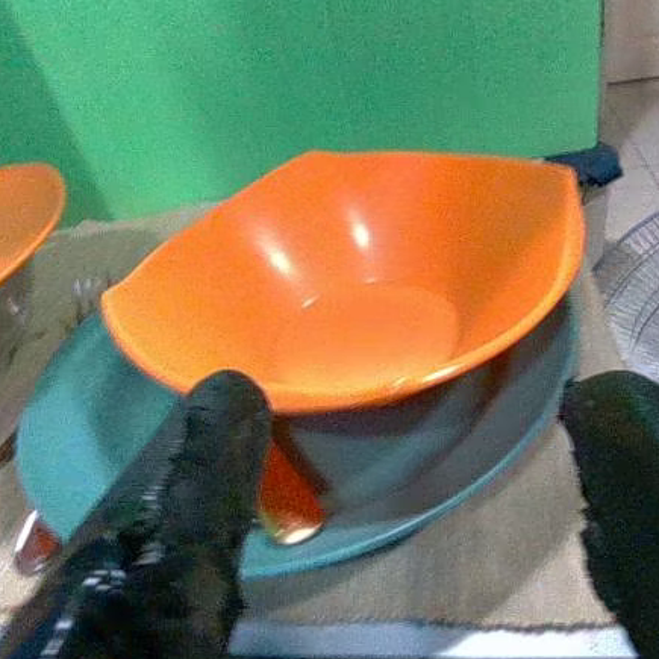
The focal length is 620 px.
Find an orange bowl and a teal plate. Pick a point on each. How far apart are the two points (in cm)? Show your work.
Orange bowl: at (355, 279), depth ≈ 31.0 cm
Teal plate: at (93, 414), depth ≈ 26.0 cm
Difference across the image ≈ 12.5 cm
Depth difference = 31.0 − 26.0 = 5.0 cm
Straight-line distance = √(difference across the image² + depth difference²) = √(12.5² + 5.0²) = 13.5 cm
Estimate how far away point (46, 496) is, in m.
0.215
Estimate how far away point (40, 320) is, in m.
0.376
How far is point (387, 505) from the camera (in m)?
0.205
